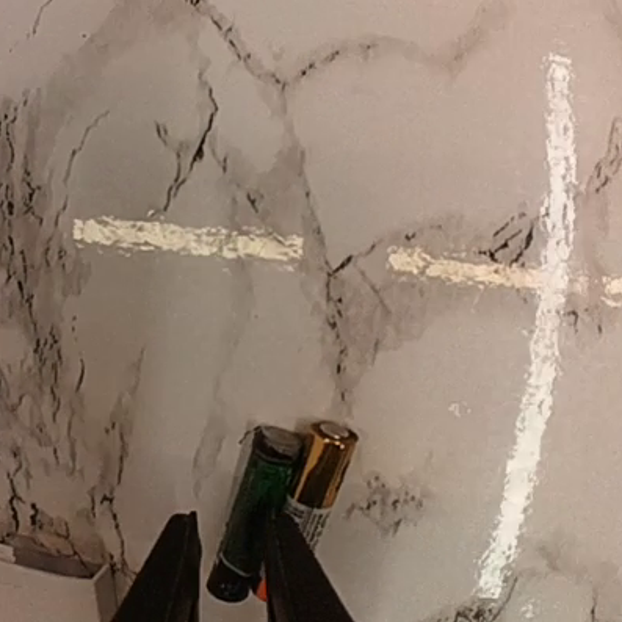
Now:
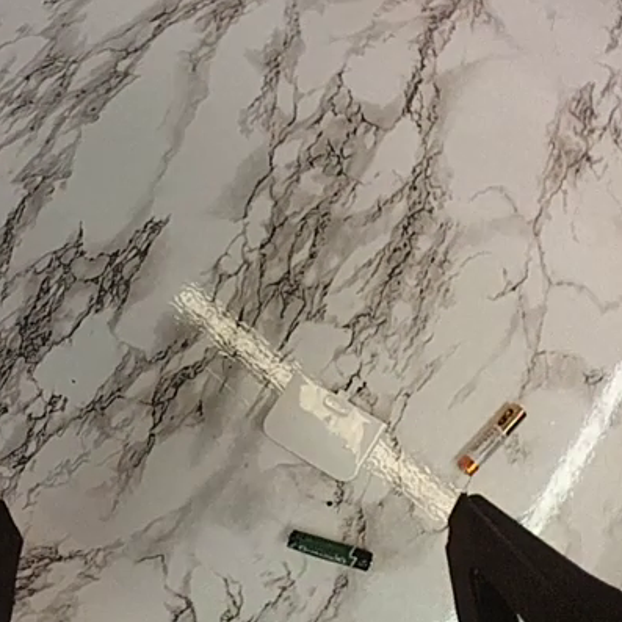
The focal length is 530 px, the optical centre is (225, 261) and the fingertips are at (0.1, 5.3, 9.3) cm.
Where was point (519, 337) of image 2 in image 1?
[268, 260]
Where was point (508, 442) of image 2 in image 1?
[364, 499]
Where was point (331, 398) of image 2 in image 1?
out of view
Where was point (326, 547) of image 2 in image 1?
out of view
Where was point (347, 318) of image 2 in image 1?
out of view
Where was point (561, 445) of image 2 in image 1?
[499, 439]
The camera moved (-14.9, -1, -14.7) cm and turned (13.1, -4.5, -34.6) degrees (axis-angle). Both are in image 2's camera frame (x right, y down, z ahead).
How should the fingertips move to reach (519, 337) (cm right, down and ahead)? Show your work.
Match in image 1: (268, 260)
Lens distortion: too large to triangulate
Depth ≈ 25.2 cm
Right of the camera ≈ 15.7 cm
Down from the camera ≈ 4.0 cm
From the fingertips = (right, down, depth) - fingertips = (15.7, 4.0, 25.2) - (0.1, 5.3, 9.3) = (15.6, -1.3, 15.9) cm
Would the fingertips close on that exact spot? no
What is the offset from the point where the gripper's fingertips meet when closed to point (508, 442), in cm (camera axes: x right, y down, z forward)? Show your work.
Match in image 1: (364, 499)
Lens distortion: too large to triangulate
Depth ≈ 23.4 cm
Right of the camera ≈ 14.5 cm
Down from the camera ≈ 9.2 cm
From the fingertips = (right, down, depth) - fingertips = (14.5, 9.2, 23.4) - (0.1, 5.3, 9.3) = (14.4, 3.9, 14.1) cm
Would the fingertips close on that exact spot? no
